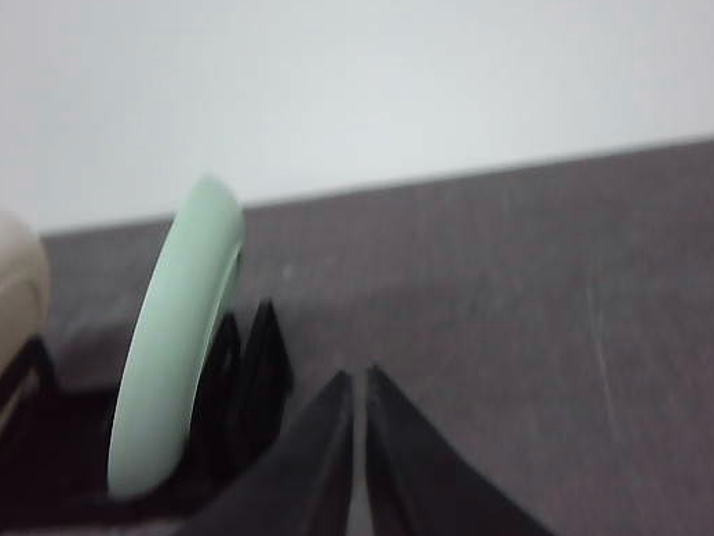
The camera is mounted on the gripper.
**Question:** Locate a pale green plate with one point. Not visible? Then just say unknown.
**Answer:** (174, 341)

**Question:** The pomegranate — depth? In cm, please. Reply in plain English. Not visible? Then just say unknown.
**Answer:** unknown

